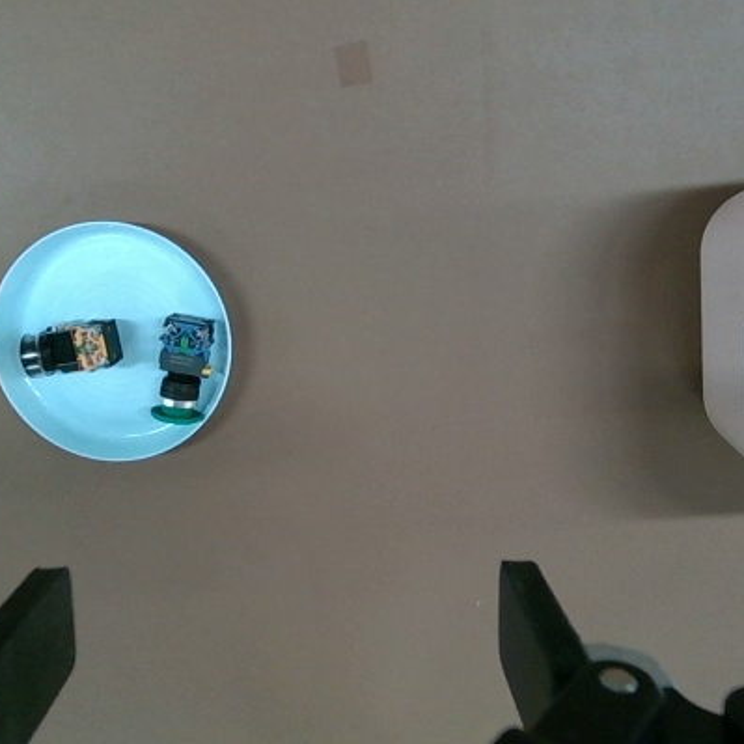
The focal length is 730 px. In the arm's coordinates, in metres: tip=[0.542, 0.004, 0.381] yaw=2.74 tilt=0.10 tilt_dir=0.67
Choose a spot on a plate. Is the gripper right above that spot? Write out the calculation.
Plate: at (116, 269)
Going straight down, the gripper lands at: (346, 297)
Offset right in the image ≈ -0.175 m
Offset up in the image ≈ 0.025 m
Image right, in the arm's axes = (cos(yaw), sin(yaw)) = (cos(2.74), sin(2.74)) = (-0.920, 0.391)
Image up, in the arm's axes = (-sin(yaw), cos(yaw)) = (-0.391, -0.920)
Move = offset right × image right + offset up × image up = -0.175 × (-0.920, 0.391) + 0.025 × (-0.391, -0.920) = (0.151, -0.091) m
Goal = tip + move = (0.542, 0.004) + (0.151, -0.091) = (0.693, -0.087) m
Distance to move = √(0.151² + (-0.091)²) = 0.176 m
Lined up (within 0.02 m)? 0.176 ≥ 0.02, so no
